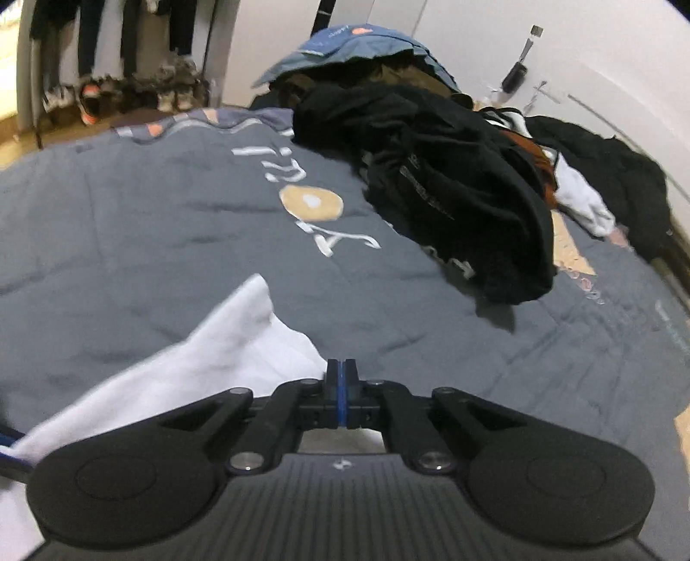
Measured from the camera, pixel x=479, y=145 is 23.9 cm away.
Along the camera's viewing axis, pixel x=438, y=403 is 8.7 cm out.
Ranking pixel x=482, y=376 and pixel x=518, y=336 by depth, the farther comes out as pixel x=518, y=336.
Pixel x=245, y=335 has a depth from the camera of 16.3 cm.
